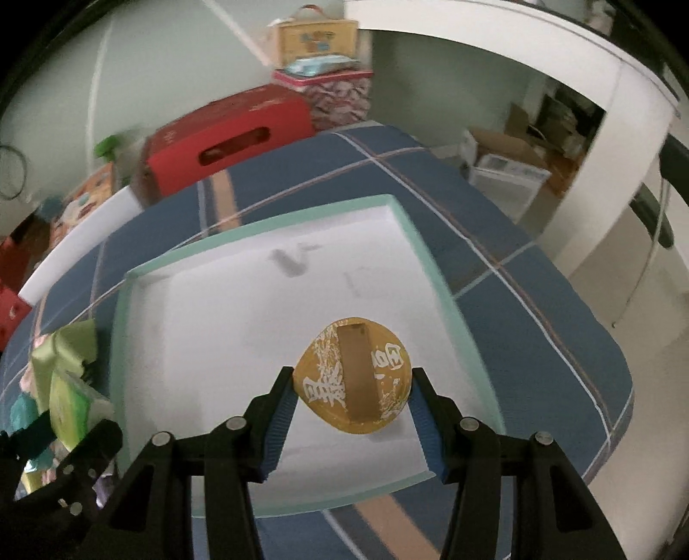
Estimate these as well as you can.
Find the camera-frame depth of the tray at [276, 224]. 0.233 meters
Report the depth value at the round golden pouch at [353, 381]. 0.107 meters
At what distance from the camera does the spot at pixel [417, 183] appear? 0.291 meters
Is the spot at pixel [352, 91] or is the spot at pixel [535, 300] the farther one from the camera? the spot at pixel [352, 91]
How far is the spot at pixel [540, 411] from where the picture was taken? 0.163 meters
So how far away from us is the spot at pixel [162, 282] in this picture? 0.231 meters
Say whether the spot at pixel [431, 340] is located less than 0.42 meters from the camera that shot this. yes
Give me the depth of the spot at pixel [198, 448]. 0.066 meters
